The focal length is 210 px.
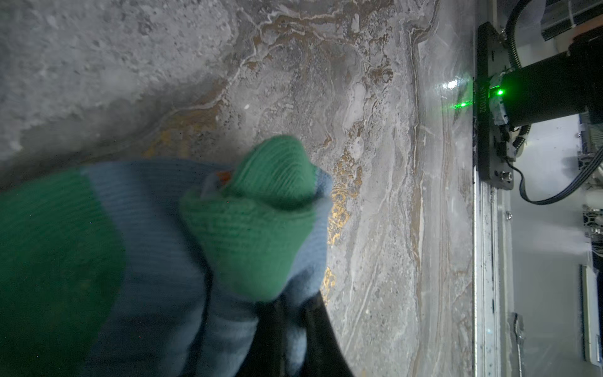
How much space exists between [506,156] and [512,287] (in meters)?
0.146

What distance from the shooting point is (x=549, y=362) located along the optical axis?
296 mm

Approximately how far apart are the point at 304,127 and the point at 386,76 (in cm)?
9.3

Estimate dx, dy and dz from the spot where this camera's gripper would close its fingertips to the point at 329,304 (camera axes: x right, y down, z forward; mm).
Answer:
(21, 21, 34)

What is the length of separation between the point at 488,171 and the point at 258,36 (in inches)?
10.65

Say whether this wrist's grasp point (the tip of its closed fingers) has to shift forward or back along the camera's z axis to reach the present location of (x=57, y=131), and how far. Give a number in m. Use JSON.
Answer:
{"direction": "back", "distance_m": 0.018}

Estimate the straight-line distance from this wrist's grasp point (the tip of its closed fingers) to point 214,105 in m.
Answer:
0.093

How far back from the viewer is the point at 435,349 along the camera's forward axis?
178 millimetres

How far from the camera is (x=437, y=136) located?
0.669 feet

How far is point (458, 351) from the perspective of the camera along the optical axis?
19.5 centimetres

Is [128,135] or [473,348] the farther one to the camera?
[473,348]

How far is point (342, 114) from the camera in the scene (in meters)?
0.144

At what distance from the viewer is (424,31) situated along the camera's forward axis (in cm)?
20.5

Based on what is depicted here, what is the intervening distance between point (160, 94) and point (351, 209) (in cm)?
12.1

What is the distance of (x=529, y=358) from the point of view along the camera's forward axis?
10.30 inches

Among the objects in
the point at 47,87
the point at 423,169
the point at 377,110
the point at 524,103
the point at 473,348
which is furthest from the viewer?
the point at 524,103

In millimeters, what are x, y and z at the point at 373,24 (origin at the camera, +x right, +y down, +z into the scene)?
(61, -113, 167)

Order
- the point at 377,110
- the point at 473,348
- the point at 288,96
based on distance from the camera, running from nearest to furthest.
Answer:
the point at 288,96, the point at 377,110, the point at 473,348

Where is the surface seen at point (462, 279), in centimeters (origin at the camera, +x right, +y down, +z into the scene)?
(16.4, 9.4, 20.8)

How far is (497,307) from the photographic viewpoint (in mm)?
236

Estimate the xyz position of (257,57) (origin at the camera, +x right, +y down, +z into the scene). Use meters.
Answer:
(-0.021, -0.062, 0.116)

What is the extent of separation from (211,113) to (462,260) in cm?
25.6

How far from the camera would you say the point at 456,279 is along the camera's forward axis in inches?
7.97

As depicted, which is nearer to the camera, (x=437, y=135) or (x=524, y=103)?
(x=437, y=135)

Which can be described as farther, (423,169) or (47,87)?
(423,169)

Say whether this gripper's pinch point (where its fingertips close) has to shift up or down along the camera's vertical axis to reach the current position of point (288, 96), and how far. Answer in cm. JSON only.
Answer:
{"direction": "up", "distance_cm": 9.5}

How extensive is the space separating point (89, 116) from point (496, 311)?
0.373m
